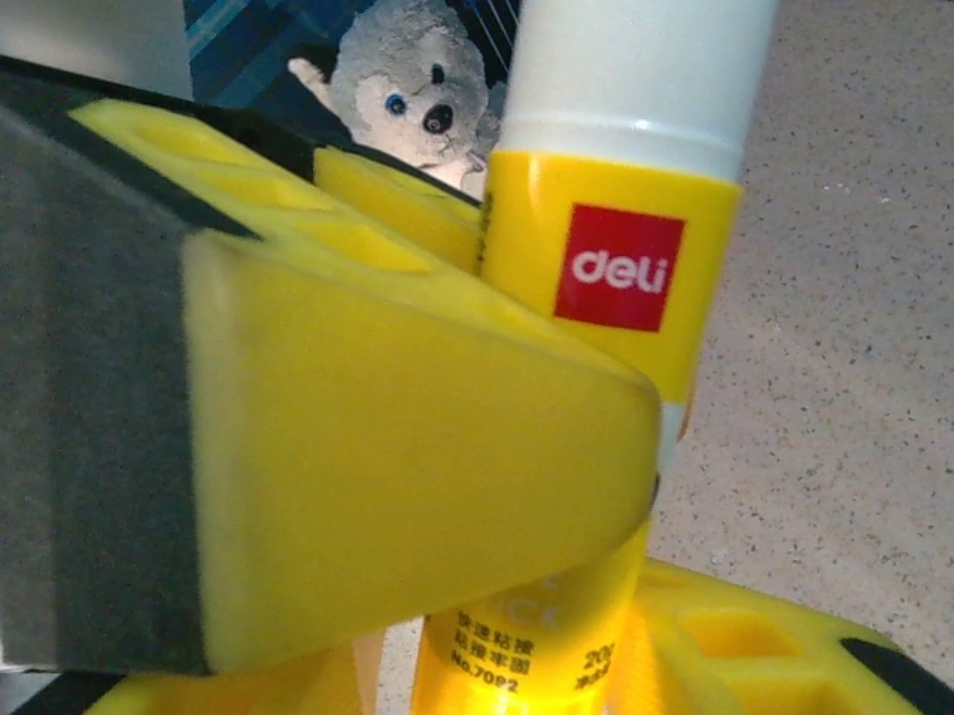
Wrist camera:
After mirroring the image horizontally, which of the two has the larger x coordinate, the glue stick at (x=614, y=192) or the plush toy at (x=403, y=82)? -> The plush toy.
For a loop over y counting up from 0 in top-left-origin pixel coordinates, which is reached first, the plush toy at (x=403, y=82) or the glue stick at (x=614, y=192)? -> The plush toy.
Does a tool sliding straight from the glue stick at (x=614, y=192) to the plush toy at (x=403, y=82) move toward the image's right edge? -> No.
